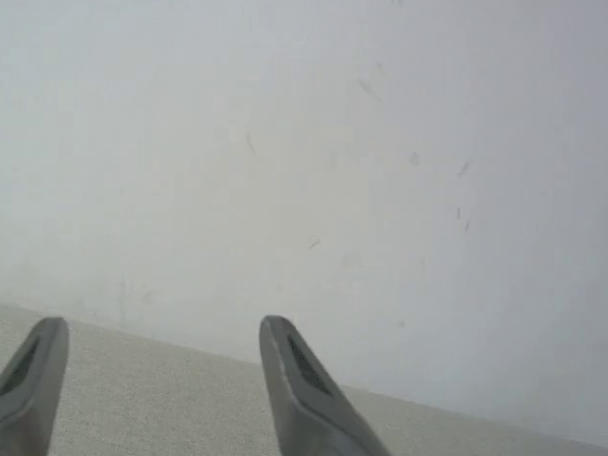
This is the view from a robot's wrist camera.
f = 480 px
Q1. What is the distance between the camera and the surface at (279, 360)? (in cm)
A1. around 9.0 cm

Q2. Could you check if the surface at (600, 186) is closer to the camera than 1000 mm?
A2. yes

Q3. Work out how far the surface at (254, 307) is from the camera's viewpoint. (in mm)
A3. around 660 mm

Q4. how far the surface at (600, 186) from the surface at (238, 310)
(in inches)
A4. around 18.7 in

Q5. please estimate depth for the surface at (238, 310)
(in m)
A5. around 0.660 m

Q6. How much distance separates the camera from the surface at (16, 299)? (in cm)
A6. around 60.9 cm

